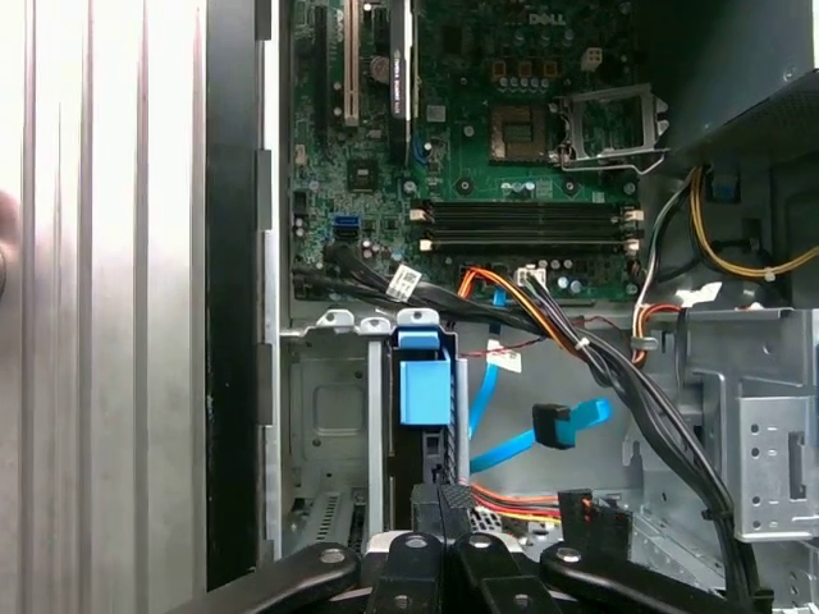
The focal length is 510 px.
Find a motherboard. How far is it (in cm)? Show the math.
Pixel: (470, 133)
Edges: (294, 146), (654, 151)
Size in pixels = √((654 - 294)² + (151 - 146)²) = 360 px
True size ≈ 24.2 cm
Depth = focal length × true size / size in pixels = 510 × 24.2 / 360 = 34.3 cm
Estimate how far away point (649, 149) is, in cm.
33.5
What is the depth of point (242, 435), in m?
0.191
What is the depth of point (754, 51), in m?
0.256
